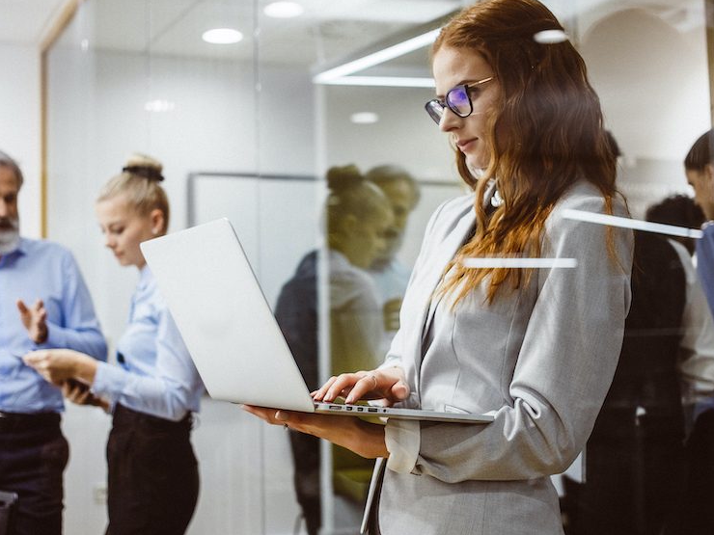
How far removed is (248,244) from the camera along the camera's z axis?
2.64 m

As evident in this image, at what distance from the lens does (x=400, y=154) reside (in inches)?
87.3

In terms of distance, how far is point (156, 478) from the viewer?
8.13ft

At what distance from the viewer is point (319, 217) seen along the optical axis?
248cm

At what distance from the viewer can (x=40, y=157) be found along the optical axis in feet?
12.0

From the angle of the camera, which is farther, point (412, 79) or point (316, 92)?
point (316, 92)

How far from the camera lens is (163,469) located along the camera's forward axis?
250cm

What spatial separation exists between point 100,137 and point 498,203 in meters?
2.63

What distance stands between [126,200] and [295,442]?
824 millimetres

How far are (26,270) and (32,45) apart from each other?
42.5 inches

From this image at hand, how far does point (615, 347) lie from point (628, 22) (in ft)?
1.92

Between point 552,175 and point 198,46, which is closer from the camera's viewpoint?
point 552,175

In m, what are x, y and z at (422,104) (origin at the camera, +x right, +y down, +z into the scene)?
(0.14, -0.35, 2.06)

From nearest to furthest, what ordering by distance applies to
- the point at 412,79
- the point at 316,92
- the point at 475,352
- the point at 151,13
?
1. the point at 475,352
2. the point at 412,79
3. the point at 316,92
4. the point at 151,13

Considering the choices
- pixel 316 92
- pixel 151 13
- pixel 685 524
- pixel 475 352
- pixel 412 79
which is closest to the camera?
pixel 475 352

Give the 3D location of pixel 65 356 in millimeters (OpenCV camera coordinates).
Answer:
(-793, 241, 2625)

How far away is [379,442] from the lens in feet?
3.87

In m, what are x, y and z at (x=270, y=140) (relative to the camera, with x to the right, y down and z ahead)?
(-0.23, -0.34, 2.59)

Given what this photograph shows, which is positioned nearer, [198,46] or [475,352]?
[475,352]

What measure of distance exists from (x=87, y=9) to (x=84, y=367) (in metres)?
1.77

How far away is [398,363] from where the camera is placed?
1.34m

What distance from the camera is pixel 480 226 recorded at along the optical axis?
126 centimetres

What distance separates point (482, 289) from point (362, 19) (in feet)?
4.24
